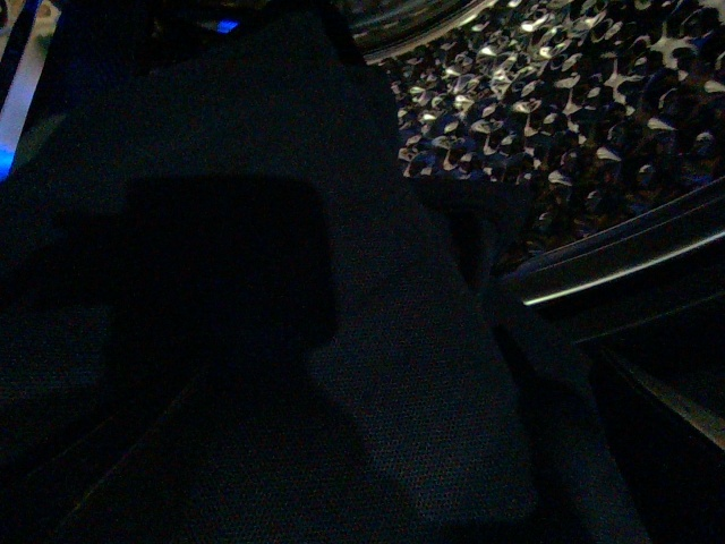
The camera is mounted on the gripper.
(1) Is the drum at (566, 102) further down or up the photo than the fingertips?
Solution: Up
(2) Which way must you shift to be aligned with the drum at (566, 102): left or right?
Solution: Right
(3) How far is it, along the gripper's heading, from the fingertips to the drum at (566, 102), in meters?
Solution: 0.265 m
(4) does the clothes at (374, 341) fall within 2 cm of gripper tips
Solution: Yes
